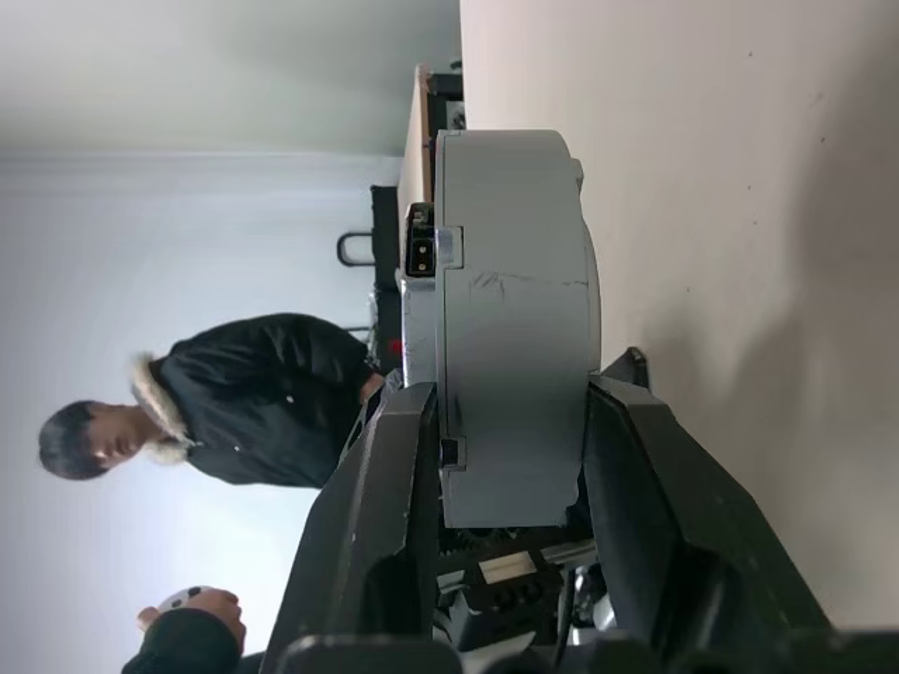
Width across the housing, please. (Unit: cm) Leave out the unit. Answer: 2.7
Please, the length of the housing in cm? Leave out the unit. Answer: 7.9
